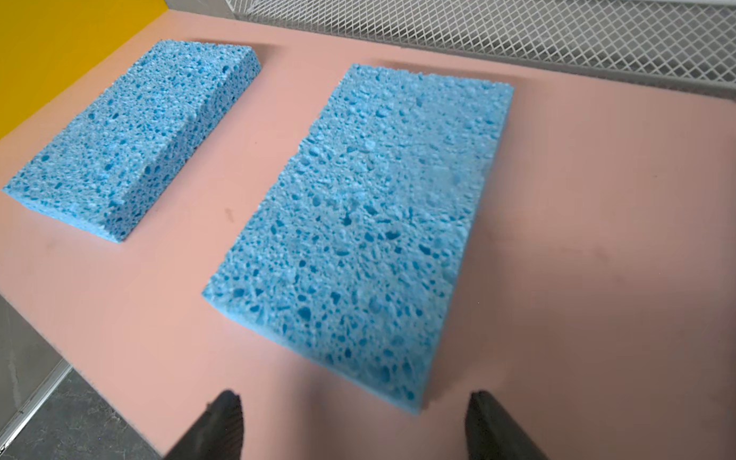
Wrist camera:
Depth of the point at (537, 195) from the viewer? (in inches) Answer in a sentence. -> Along the camera's viewing axis, the point at (537, 195) is 5.3 in out.
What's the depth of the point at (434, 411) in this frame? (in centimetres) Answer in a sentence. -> The point at (434, 411) appears at a camera distance of 10.5 cm.
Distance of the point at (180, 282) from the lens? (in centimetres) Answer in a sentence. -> From the viewpoint of this photo, the point at (180, 282) is 14.1 cm away.
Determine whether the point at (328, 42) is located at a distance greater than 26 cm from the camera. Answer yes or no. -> No
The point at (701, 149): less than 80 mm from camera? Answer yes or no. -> No
